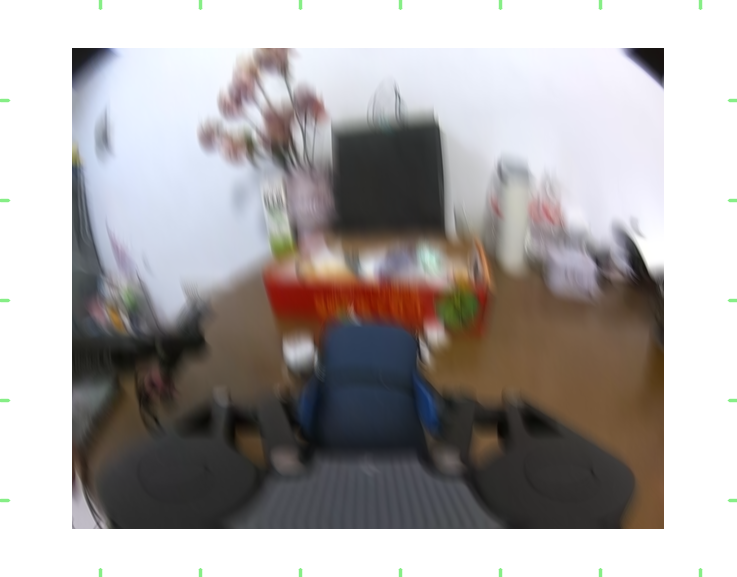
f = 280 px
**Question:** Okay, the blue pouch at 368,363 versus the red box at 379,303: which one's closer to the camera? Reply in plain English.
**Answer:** Between the blue pouch at 368,363 and the red box at 379,303, the one that comes first in depth is the blue pouch.

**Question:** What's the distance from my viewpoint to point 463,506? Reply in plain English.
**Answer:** By my estimate, point 463,506 is 40 mm from the camera.

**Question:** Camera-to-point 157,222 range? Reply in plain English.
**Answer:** The picture puts point 157,222 at a depth of 1002 mm.

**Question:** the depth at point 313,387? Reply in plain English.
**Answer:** Point 313,387 sits 112 mm from the camera.

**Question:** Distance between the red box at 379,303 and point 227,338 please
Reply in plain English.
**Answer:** The distance of the red box at 379,303 from point 227,338 is about 239 mm.

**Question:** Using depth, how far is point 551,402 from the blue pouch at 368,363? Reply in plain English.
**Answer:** The actual distance between point 551,402 and the blue pouch at 368,363 is close to 221 mm.

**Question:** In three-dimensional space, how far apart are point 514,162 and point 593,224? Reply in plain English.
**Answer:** Point 593,224 lies at a distance from point 514,162 of about 310 mm.

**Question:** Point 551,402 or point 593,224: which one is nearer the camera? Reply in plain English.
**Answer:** Checking point 551,402 against point 593,224, the one with less depth is point 551,402.

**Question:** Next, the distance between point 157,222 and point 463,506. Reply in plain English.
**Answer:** The distance of point 157,222 from point 463,506 is about 1515 mm.

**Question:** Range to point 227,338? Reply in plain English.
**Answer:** Point 227,338 appears at a camera distance of 383 mm.

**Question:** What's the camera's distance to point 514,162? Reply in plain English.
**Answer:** From the lens, point 514,162 is about 413 mm away.

